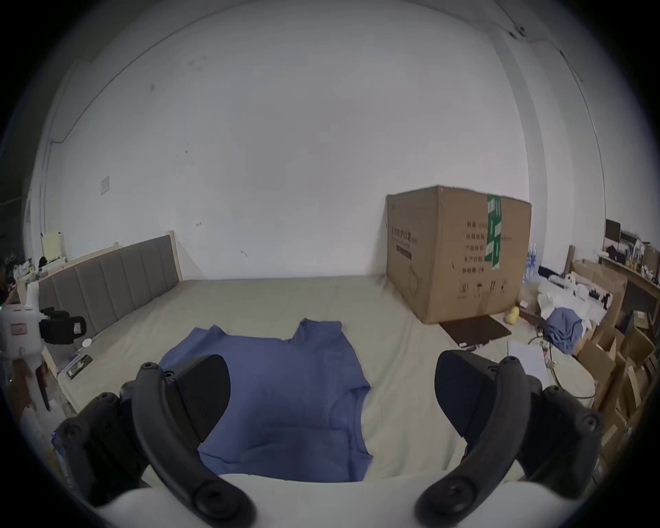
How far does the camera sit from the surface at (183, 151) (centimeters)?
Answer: ~98.4 centimeters
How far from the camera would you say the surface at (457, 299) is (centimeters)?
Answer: ~62.5 centimeters
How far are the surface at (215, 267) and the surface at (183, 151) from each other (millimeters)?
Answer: ~893 millimeters
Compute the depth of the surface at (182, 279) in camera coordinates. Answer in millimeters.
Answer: ~1231 millimeters
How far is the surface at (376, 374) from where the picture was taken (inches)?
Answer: ~17.6 inches
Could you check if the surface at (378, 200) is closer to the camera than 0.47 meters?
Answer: nope
